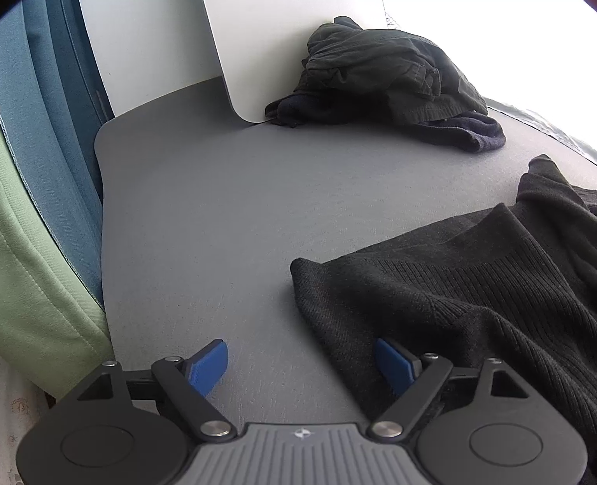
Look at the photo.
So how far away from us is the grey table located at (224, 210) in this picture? ~292mm.
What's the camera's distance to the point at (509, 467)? ~34mm.
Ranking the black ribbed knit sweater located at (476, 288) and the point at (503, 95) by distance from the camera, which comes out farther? The point at (503, 95).
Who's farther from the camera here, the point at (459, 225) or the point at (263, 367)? The point at (459, 225).
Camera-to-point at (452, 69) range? ~337mm.
